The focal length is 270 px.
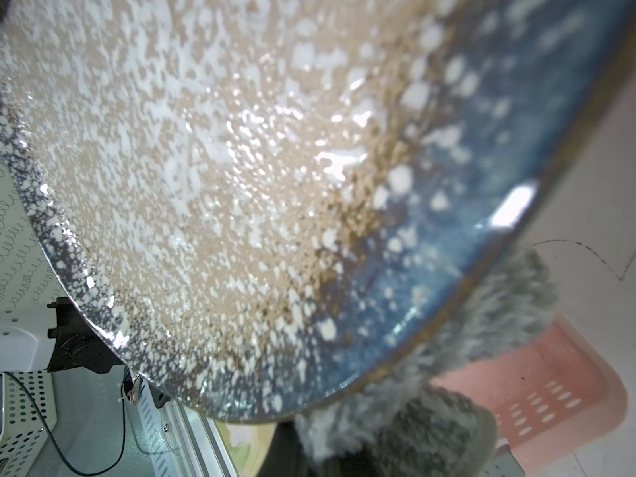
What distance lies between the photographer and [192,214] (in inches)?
3.71

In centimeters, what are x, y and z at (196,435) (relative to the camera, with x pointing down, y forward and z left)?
(24.9, 36.3, 16.4)

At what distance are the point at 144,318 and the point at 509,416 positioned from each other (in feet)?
0.774

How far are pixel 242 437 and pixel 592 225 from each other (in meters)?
0.410

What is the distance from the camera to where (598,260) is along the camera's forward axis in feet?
0.702

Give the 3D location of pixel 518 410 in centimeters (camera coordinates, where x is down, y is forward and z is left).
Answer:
(10.8, 18.5, -13.6)

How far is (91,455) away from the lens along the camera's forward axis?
18.40 inches

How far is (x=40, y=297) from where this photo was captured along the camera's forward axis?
59.0 cm

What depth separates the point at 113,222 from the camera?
0.423ft

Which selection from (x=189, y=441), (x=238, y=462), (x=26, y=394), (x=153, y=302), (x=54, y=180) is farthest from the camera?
(x=26, y=394)

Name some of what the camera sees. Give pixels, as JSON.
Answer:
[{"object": "grey fluffy cloth", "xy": [430, 392]}]

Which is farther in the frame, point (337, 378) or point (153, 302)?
point (153, 302)

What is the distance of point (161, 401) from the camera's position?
0.405 meters

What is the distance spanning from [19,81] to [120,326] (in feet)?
0.438

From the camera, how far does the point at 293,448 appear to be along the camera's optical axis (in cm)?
6.2

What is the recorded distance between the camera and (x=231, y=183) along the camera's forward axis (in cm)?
7.8

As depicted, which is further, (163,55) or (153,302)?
(153,302)

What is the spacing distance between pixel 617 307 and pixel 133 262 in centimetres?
32.2
